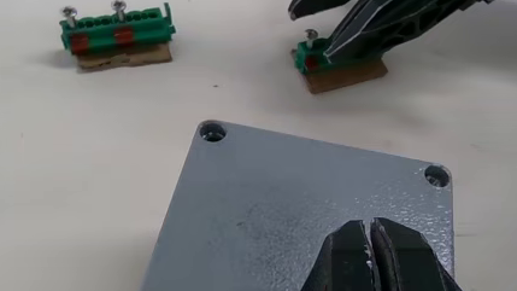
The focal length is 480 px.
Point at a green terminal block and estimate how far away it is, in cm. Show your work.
Pixel: (104, 34)
Endpoints: (62, 33), (171, 19)
Apparent size = √((171 − 62)² + (33 − 19)²) = 110 px
Physical size ≈ 4.6 cm
Depth = focal length × physical size ÷ apparent size = 480 × 4.6 ÷ 110 = 20.1 cm
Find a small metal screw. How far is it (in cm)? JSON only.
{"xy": [118, 5], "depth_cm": 20.5}
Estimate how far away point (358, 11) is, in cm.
20.1
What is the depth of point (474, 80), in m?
0.249
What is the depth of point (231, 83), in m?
0.227
